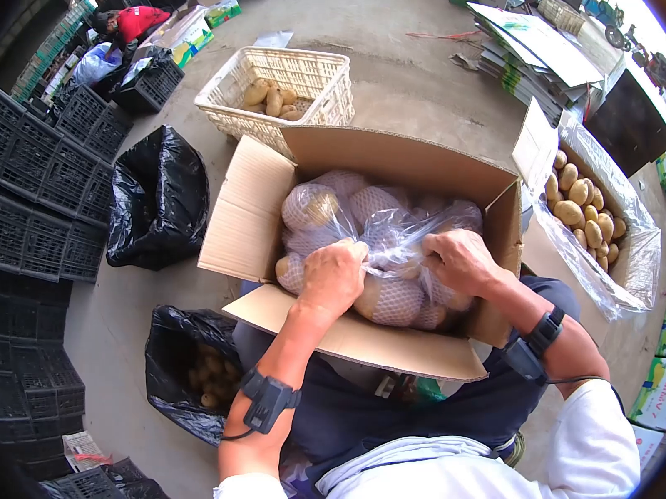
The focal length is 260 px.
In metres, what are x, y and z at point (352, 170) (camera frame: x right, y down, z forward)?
(0.043, -0.169, 0.529)

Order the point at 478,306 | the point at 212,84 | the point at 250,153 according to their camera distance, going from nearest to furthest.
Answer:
the point at 478,306
the point at 250,153
the point at 212,84

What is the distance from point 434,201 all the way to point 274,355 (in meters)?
0.430

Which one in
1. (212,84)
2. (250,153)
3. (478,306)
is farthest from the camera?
(212,84)

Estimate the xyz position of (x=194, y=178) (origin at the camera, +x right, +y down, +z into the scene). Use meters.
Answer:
(-0.530, -0.268, 0.848)

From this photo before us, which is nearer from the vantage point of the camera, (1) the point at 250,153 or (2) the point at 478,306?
(2) the point at 478,306

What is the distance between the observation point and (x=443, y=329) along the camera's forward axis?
0.444m

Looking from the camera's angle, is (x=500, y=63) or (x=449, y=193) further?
(x=500, y=63)

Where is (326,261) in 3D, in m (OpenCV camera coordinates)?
(-0.009, 0.016, 0.341)

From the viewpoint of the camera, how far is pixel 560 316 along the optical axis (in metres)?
0.226

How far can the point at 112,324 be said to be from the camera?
0.915 metres

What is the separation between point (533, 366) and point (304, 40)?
4.959 feet

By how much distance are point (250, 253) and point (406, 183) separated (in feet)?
1.134

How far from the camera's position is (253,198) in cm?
47.4

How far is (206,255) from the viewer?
0.408 meters

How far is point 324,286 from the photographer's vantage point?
32.2 cm

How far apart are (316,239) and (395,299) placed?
179 millimetres

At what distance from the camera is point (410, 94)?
34.95 inches

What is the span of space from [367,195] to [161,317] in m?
0.625

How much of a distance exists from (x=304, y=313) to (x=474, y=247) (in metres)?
0.248

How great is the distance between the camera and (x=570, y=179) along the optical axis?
431 mm

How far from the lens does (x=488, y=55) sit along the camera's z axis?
2.357 feet
